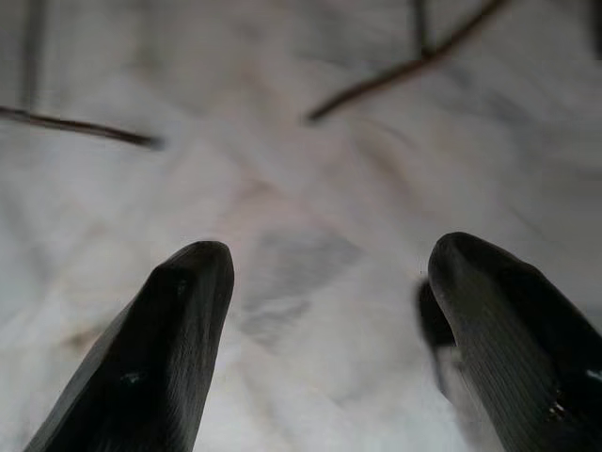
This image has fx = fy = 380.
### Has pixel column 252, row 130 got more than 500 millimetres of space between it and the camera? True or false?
True.

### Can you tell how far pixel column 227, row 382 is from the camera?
684 millimetres, roughly.

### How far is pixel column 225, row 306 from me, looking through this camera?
Estimated at 99 millimetres.

